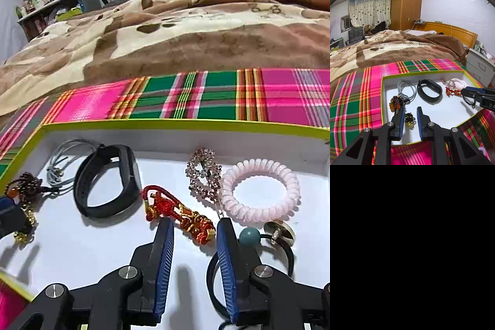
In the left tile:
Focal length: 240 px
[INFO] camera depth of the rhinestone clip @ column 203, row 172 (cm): 18
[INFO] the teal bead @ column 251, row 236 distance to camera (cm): 13
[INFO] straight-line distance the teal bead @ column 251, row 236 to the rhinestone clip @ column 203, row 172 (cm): 6
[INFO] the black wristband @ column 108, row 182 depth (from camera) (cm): 20
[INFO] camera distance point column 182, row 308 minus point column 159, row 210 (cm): -4
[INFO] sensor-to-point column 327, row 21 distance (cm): 50
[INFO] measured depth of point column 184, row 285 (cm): 13
